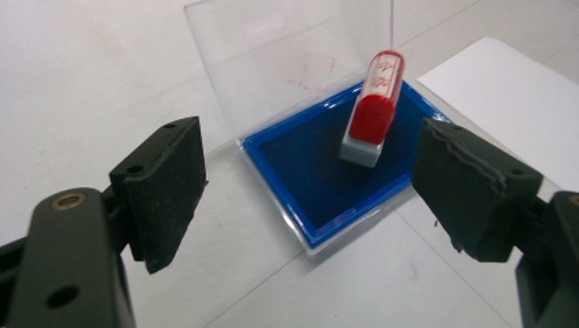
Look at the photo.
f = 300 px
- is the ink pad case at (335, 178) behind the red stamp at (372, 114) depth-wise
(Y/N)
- Y.
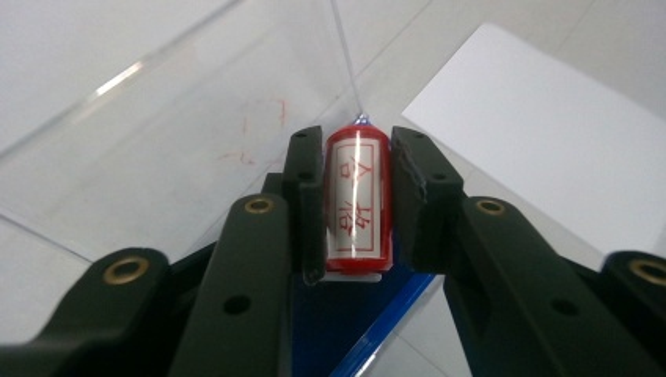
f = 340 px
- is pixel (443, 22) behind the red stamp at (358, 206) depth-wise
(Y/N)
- Y.
